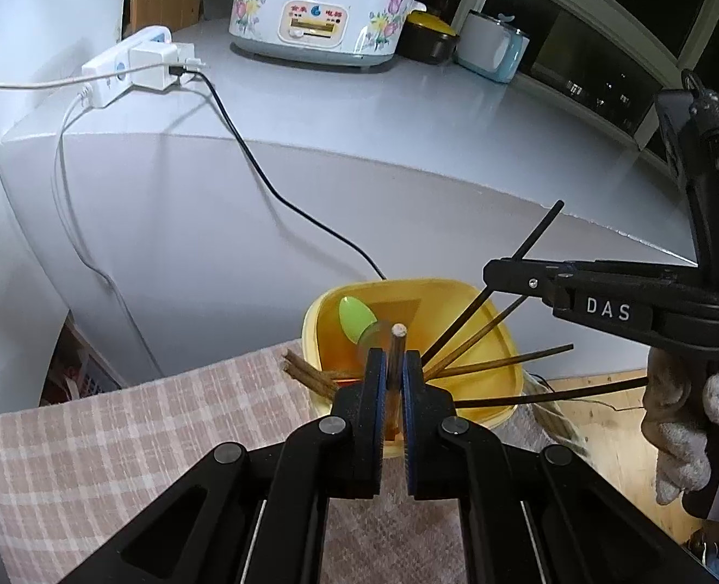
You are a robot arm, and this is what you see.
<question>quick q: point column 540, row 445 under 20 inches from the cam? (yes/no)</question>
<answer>Yes</answer>
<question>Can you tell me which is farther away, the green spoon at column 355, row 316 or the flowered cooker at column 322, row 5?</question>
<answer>The flowered cooker</answer>
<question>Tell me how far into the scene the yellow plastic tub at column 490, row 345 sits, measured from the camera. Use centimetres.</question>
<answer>~23.7 centimetres</answer>
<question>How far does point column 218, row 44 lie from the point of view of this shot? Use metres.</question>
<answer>~0.390 metres</answer>
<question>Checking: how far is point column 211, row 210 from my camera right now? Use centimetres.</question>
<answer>~27.6 centimetres</answer>
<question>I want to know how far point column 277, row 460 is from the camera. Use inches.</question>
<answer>~2.6 inches</answer>
